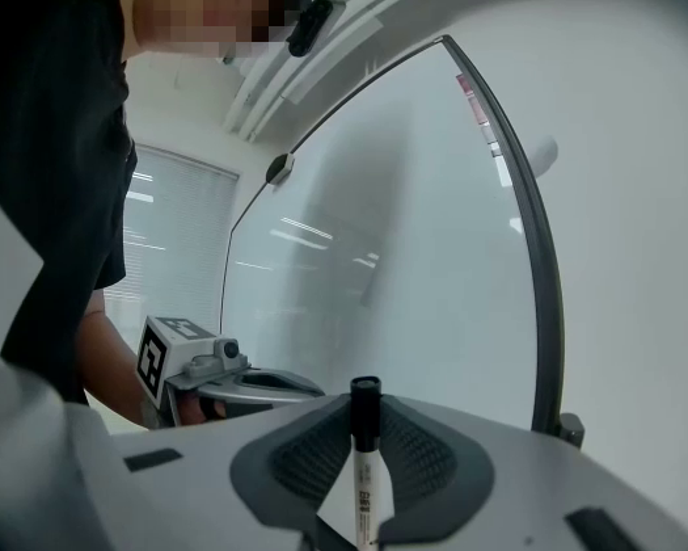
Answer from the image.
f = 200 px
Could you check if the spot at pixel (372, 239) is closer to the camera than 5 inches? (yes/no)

no

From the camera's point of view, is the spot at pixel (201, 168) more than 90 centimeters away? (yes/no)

yes

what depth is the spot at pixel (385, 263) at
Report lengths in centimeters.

22.7 centimeters

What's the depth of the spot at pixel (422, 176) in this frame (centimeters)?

20.9 centimeters

